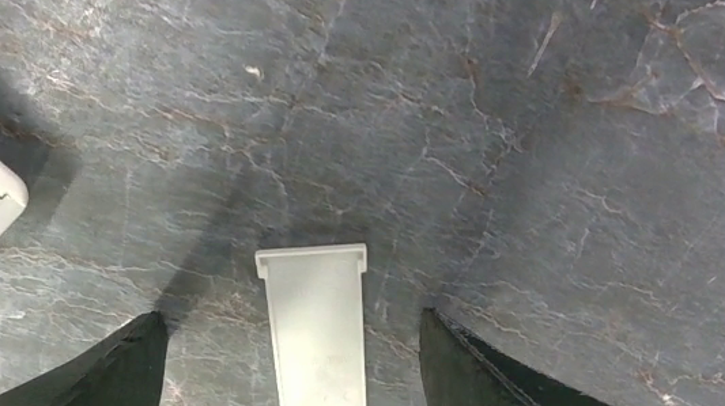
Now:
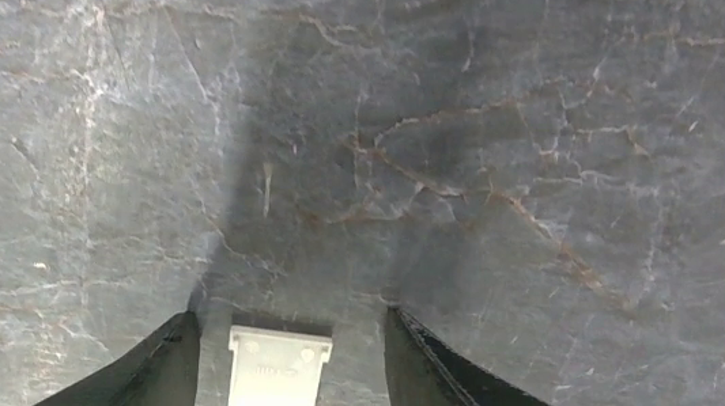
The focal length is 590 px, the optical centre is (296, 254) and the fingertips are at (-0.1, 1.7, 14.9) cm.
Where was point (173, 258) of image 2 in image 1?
[408, 100]
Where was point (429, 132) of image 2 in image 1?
out of view
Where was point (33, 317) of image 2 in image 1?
[217, 133]
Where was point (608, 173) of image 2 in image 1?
out of view
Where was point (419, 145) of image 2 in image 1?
[719, 35]
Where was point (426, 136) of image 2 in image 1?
out of view
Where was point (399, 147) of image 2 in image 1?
[698, 31]
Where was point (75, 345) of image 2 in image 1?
[251, 181]
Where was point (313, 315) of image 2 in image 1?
[527, 204]
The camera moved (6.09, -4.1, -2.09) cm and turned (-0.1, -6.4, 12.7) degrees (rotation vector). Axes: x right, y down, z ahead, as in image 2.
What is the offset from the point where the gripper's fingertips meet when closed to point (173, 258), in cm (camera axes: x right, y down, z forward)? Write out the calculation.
Match in image 1: (408, 100)
Lens distortion: small
Without the rotation = (408, 100) rotated by (0.1, 6.4, -12.7) degrees = (439, 66)
Shift in x = 439 - 173 = 266 px
Pixels from centre = 439 - 296 = 143 px
Depth = (focal length · move right - pixels from centre · move ahead) / shift = (590 · 6.09 - 143 · (-2.09)) / 266 = (3593.1 - (-298.87)) / 266 = 3891.97 / 266 = 14.6 cm
Right of the camera = (x - centre x) · depth / focal length = (173 - 296) · 14.6 / 590 = -3.0 cm
Down from the camera = (y - centre y) · depth / focal length = (258 - 254) · 14.6 / 590 = 0.1 cm
Offset = (right, down, depth) - fingertips = (-3.0, 0.1, 14.6) - (-0.1, 1.7, 14.9) = (-2.9, -1.6, -0.3) cm
Would the fingertips close on that exact spot? maybe
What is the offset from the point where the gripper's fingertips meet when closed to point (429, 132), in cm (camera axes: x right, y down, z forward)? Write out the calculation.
Match in image 1: out of view, so can't triangulate
Estimated depth ≈ 13.0 cm
Right of the camera = (x - centre x) · depth / focal length = (429 - 296) · 13.0 / 590 = 2.9 cm
Down from the camera = (y - centre y) · depth / focal length = (132 - 254) · 13.0 / 590 = -2.7 cm
Offset = (right, down, depth) - fingertips = (2.9, -2.7, 13.0) - (-0.1, 1.7, 14.9) = (3.0, -4.4, -1.9) cm
Would the fingertips close on that exact spot? no
